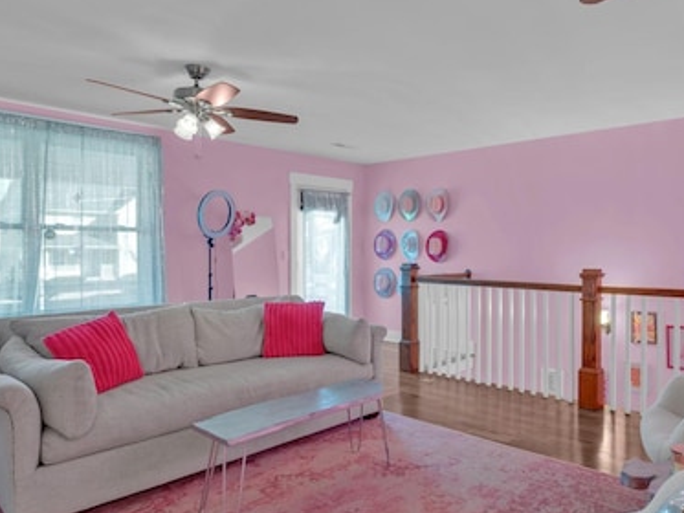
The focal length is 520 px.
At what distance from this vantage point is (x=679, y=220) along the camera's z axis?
13.8ft

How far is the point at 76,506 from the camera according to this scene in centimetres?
259

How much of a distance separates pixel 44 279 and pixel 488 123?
3.93 metres

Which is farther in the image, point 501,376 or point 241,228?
point 241,228

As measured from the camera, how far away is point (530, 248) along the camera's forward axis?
533cm

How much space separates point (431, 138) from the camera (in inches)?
209

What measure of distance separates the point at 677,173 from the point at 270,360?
374 cm

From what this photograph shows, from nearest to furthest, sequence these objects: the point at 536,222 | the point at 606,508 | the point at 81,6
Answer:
the point at 606,508
the point at 81,6
the point at 536,222

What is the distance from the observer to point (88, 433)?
2614 mm

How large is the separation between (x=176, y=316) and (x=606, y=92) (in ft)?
10.9

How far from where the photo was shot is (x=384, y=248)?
6.84 meters

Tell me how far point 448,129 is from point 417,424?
108 inches

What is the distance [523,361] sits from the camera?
410 cm

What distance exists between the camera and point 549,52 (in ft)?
9.43

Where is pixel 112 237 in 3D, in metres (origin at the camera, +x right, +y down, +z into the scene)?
(-1.95, -0.18, 5.02)

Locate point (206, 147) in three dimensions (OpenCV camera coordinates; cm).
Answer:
(-132, -111, 563)

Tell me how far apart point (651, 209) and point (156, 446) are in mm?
4246

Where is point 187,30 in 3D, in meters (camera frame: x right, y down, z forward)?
(-0.78, -1.19, 2.90)

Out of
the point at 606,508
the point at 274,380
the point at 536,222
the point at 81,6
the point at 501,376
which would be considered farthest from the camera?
the point at 536,222

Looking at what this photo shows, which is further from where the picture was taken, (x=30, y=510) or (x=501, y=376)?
(x=501, y=376)

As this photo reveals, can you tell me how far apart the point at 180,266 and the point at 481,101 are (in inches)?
131

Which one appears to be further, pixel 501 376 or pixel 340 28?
pixel 501 376

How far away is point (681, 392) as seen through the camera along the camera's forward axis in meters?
2.30
